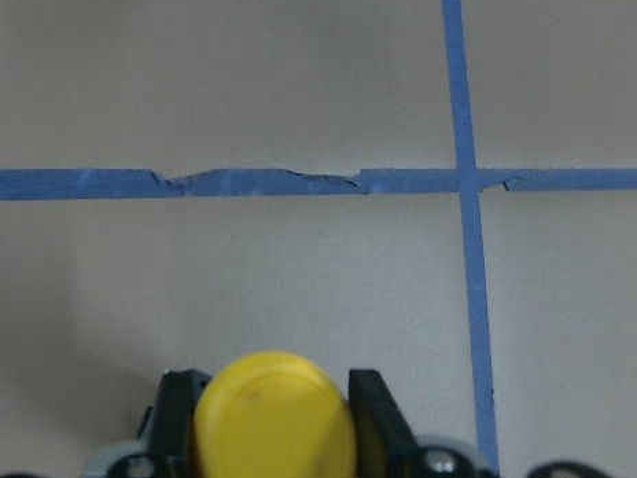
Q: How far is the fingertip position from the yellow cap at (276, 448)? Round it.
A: 3 centimeters.
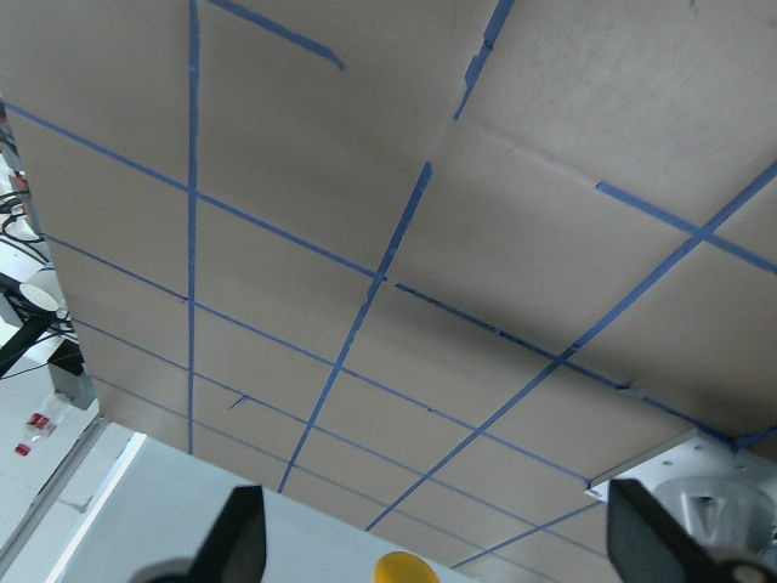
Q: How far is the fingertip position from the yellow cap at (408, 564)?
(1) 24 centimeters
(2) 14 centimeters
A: (2) 14 centimeters
